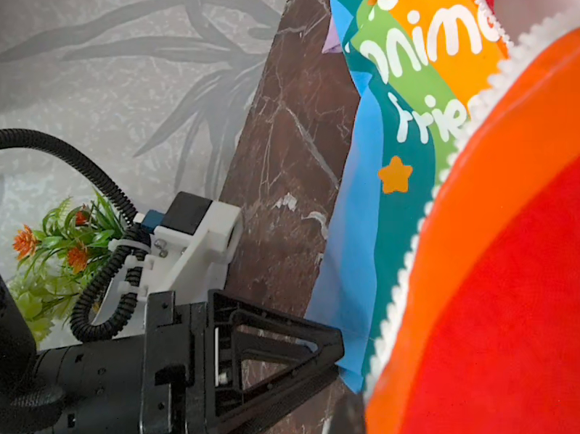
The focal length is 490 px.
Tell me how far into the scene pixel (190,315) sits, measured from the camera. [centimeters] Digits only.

28

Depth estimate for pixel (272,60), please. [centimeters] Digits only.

65

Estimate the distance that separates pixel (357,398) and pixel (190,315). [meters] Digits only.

0.19

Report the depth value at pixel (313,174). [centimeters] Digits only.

45

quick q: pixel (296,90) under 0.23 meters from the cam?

No

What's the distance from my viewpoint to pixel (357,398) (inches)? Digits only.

4

